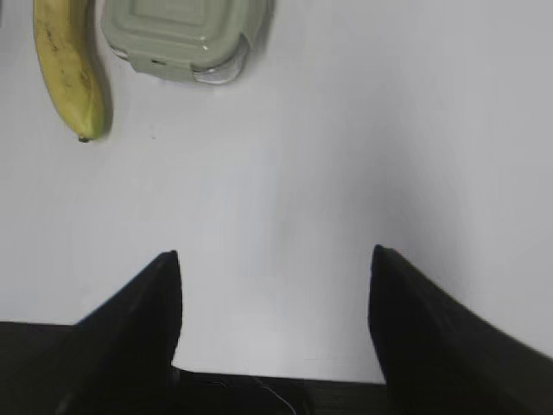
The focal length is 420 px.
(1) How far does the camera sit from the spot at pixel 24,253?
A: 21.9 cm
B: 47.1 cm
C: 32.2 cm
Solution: C: 32.2 cm
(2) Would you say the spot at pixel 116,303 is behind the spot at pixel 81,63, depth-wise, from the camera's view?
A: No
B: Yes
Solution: A: No
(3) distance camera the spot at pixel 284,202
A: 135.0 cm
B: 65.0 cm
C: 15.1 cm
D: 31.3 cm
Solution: D: 31.3 cm
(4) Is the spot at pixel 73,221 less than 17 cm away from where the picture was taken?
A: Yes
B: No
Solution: B: No
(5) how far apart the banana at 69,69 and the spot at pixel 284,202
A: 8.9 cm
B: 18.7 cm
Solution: B: 18.7 cm
